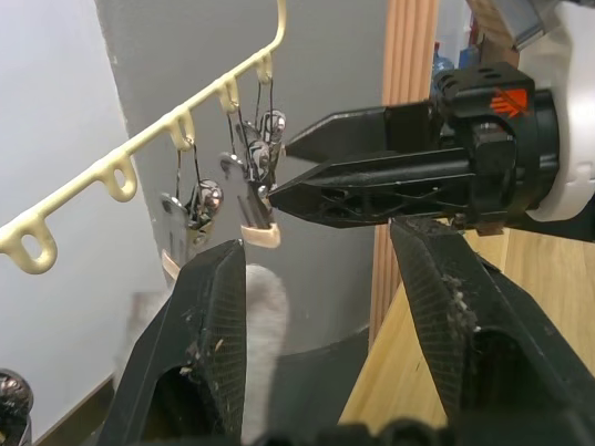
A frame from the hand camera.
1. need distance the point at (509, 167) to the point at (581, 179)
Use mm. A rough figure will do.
about 25 millimeters
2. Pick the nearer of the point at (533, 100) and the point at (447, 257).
the point at (447, 257)
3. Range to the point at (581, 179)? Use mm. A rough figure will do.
about 142 millimeters
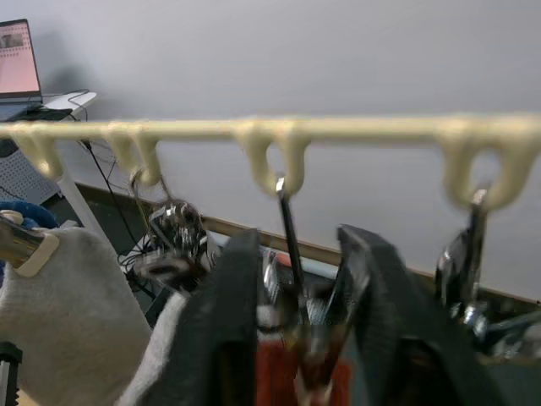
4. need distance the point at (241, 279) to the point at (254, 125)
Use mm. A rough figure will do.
about 41 millimeters
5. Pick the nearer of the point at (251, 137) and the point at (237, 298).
the point at (237, 298)
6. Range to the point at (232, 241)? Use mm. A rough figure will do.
about 86 millimeters
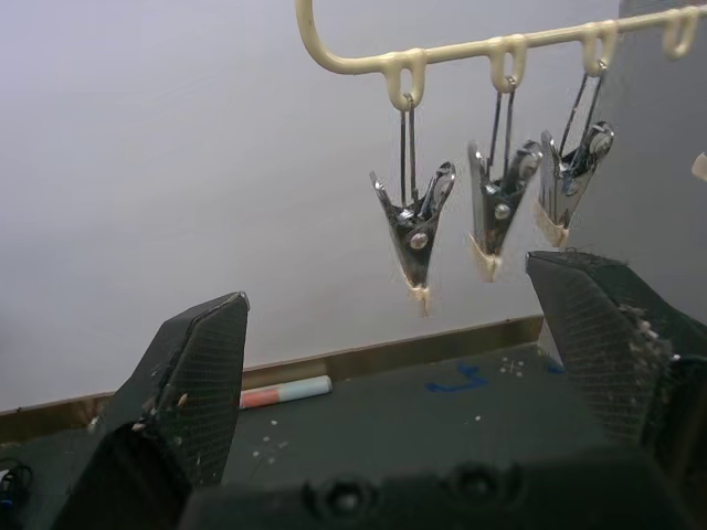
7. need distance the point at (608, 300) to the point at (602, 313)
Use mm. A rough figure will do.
about 3 millimeters
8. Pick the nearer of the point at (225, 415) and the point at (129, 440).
the point at (129, 440)
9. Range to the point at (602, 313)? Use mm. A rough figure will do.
about 75 millimeters
